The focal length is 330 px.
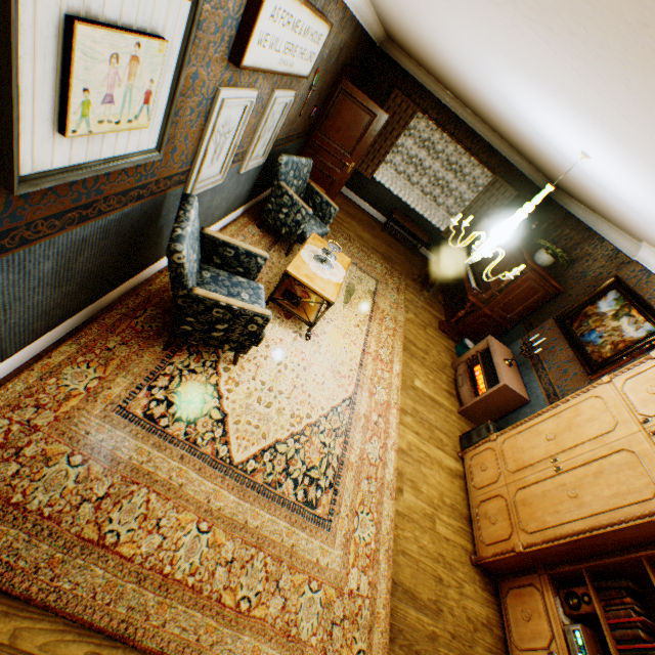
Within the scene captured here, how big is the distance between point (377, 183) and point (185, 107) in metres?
7.29

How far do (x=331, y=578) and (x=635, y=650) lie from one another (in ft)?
7.59

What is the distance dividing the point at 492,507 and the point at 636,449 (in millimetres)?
1515

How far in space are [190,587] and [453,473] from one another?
10.9 feet

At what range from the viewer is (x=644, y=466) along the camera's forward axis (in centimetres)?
271

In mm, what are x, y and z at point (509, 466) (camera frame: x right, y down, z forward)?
(2107, 1609, 3799)

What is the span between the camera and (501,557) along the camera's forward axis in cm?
329

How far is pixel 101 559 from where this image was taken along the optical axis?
1.97 metres

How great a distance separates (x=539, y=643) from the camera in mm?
2861

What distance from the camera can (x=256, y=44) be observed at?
2.48 meters

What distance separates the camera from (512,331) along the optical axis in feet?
21.5

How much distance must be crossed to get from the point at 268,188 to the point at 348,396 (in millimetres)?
4296

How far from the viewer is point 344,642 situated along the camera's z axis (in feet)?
7.80

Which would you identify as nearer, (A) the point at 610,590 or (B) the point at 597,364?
(A) the point at 610,590

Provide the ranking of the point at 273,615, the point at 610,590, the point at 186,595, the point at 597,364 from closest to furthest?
the point at 186,595 < the point at 273,615 < the point at 610,590 < the point at 597,364

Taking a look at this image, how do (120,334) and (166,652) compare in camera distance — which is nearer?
(166,652)

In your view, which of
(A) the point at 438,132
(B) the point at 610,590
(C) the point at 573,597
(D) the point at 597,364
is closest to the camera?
(B) the point at 610,590

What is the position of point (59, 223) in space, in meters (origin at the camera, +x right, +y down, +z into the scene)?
(-1.56, -0.61, 1.91)

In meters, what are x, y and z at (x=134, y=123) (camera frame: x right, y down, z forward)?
(-1.06, -1.12, 1.80)

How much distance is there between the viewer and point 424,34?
3406 millimetres

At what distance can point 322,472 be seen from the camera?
3.17m

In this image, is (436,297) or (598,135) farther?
(436,297)

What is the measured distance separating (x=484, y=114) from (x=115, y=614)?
7633mm
